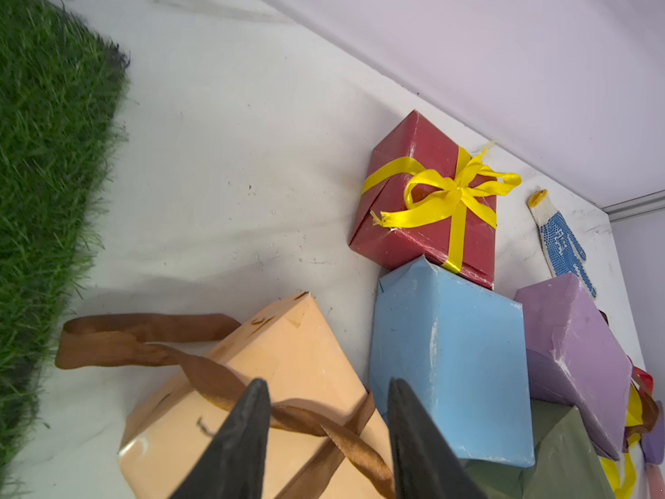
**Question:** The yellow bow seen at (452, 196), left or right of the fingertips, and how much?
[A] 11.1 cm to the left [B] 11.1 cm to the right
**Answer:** B

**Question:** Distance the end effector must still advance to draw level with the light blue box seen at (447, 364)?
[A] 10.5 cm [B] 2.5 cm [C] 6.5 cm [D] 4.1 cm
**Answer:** A

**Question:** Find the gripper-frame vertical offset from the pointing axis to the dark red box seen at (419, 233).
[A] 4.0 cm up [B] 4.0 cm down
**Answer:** B

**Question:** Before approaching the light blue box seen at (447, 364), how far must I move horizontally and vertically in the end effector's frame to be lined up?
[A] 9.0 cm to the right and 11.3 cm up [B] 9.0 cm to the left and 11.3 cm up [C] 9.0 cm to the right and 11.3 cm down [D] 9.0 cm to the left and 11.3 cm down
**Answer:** C

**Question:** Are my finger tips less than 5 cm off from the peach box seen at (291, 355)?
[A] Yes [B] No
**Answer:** B

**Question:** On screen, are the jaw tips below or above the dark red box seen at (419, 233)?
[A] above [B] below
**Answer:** B

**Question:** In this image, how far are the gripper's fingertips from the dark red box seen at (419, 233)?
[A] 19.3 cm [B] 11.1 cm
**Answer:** A

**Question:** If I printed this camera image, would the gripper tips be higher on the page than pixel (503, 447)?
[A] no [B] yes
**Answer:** B

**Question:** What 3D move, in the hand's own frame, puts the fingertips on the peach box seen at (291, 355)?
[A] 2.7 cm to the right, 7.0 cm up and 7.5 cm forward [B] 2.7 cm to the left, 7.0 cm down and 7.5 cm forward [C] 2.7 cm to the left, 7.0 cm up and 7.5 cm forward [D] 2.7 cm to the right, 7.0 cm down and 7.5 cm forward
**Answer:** B

